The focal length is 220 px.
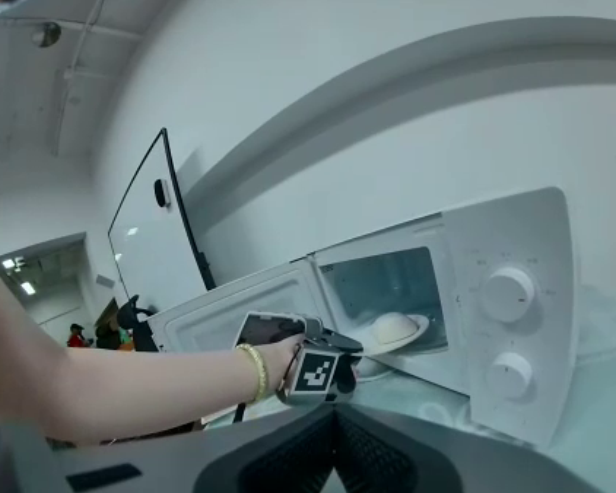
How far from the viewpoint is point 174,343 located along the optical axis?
0.364 meters

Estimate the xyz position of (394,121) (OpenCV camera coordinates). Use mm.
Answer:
(274, -424, 674)

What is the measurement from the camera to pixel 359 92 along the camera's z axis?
70.1 cm

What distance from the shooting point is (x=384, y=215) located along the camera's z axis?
2.394ft

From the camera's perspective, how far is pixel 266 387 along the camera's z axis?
198mm

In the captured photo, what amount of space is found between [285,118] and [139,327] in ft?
4.446

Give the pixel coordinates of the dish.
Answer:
(371, 343)

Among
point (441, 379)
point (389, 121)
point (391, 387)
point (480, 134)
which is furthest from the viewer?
point (389, 121)

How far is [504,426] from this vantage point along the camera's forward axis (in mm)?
127

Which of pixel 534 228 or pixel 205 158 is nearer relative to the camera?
pixel 534 228

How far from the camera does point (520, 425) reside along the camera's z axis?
11.2cm

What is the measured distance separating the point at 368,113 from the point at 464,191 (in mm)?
415

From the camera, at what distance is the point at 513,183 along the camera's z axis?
1.646 feet

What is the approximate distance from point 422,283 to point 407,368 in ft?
0.978

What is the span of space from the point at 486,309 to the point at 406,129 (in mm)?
700

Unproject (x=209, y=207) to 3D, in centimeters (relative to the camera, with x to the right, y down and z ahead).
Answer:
(-53.6, -22.1, 118.8)

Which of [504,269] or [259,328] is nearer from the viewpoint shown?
[504,269]

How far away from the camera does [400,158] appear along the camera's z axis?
67.9 cm
